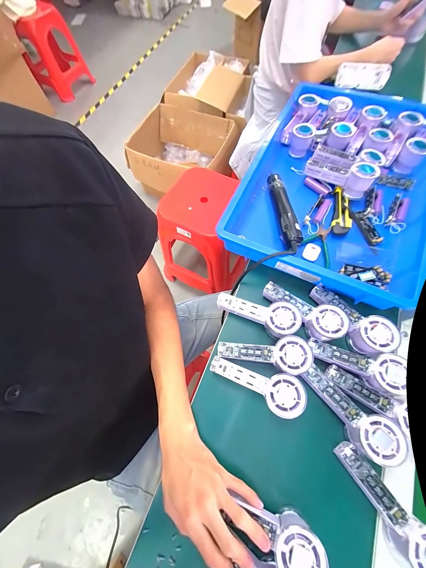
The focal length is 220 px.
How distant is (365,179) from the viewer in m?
0.475

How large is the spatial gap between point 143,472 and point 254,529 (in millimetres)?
290

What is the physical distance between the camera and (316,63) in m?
0.720

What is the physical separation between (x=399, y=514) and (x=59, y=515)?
47.53 inches

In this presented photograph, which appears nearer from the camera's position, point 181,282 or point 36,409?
point 36,409

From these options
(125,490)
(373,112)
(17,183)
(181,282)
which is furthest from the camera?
(181,282)

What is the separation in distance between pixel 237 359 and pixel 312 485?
0.702 ft

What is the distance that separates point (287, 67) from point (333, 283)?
837 mm

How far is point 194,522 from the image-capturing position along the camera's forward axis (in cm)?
26.7

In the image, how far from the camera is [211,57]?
171.7 cm

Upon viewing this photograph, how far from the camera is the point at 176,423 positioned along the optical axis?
335mm

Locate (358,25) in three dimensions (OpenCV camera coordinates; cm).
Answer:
(56.6, -100.1, 86.3)

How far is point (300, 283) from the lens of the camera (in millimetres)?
454

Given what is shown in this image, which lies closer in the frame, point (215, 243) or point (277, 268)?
point (277, 268)

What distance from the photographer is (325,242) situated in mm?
482

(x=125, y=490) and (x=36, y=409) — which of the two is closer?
(x=36, y=409)

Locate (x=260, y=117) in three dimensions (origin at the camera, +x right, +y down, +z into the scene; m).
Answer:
(0.220, -0.765, 1.021)

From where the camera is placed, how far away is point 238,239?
0.419 meters

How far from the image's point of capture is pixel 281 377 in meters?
0.337

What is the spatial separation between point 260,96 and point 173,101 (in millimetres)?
811

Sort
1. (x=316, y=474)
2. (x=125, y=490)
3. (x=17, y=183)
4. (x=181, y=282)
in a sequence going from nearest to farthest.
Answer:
1. (x=17, y=183)
2. (x=316, y=474)
3. (x=125, y=490)
4. (x=181, y=282)

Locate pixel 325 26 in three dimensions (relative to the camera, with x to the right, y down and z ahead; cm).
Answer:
(38.9, -89.1, 77.0)

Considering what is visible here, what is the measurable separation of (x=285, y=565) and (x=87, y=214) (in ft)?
1.469
